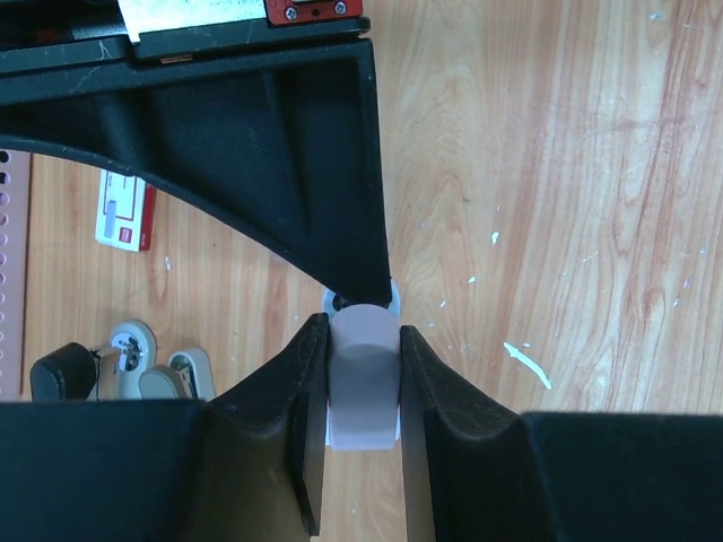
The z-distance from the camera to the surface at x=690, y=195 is 211 mm.
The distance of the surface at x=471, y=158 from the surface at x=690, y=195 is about 107 mm.
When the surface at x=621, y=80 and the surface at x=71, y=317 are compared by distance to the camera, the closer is the surface at x=621, y=80.
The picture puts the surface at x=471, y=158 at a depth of 240 mm.
